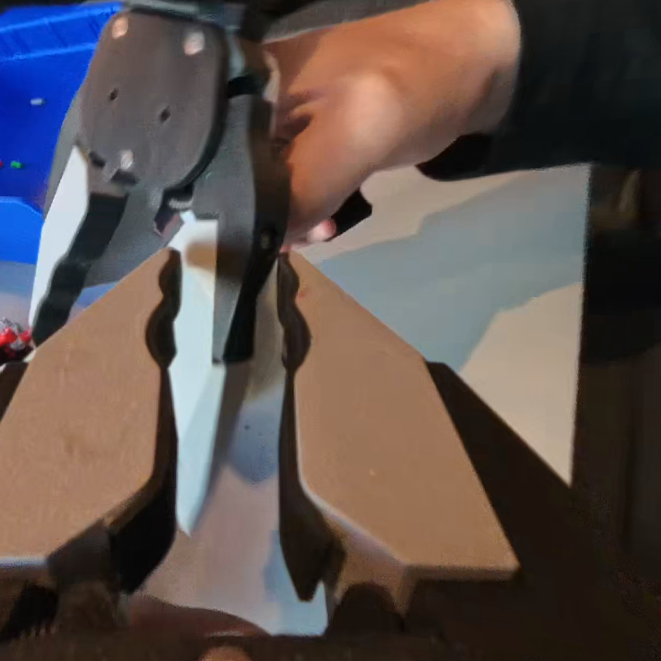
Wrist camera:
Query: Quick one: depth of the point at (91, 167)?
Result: 182 millimetres
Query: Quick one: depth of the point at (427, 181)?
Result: 341 millimetres
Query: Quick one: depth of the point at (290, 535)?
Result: 77 millimetres
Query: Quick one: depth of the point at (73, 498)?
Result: 67 millimetres
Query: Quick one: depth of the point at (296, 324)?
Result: 104 millimetres
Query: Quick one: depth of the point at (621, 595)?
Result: 69 millimetres
